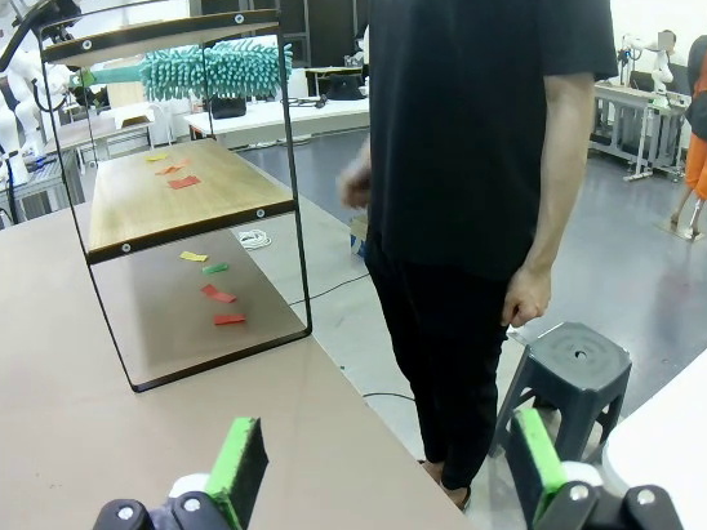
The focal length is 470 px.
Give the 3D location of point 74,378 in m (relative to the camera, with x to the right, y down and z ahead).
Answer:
(-0.323, 0.127, 0.456)

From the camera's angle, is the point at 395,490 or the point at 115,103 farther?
the point at 115,103

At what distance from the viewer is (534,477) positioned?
0.10 m

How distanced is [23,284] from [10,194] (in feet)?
5.38

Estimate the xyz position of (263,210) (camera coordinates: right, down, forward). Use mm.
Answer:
(-86, -52, 436)

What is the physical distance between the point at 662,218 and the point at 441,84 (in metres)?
3.04

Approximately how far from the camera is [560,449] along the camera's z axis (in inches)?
40.84

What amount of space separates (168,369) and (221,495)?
1.352 ft

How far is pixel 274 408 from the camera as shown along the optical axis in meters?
0.42

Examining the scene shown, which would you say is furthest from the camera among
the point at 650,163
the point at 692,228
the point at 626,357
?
the point at 650,163

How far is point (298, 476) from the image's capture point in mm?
348

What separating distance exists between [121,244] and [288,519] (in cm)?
27.1

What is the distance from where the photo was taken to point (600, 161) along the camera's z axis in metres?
3.96

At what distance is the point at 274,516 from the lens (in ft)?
1.03

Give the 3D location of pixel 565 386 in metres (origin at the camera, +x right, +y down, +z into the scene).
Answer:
(0.511, 0.288, 1.010)

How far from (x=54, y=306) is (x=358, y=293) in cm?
173.7

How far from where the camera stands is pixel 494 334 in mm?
731

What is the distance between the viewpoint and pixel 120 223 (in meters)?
0.42

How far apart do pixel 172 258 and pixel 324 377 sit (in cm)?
39.3

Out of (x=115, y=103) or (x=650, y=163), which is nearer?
(x=115, y=103)

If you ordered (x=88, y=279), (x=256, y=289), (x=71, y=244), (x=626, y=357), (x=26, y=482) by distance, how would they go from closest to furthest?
(x=26, y=482), (x=256, y=289), (x=88, y=279), (x=71, y=244), (x=626, y=357)

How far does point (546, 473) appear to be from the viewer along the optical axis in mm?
98

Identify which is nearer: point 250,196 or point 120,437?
point 120,437
